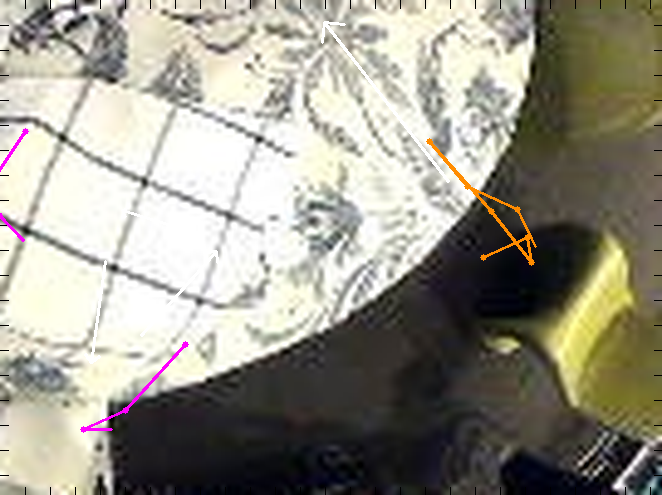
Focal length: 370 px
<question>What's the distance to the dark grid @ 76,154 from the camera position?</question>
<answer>17.7 centimeters</answer>
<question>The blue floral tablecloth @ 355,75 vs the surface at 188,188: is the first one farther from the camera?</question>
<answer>yes</answer>
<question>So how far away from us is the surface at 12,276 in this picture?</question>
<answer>14.2 centimeters</answer>
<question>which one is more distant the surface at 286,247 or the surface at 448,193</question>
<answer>the surface at 448,193</answer>
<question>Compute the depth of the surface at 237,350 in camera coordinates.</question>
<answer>28.2 centimeters</answer>
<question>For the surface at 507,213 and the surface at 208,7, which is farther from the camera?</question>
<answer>the surface at 507,213</answer>
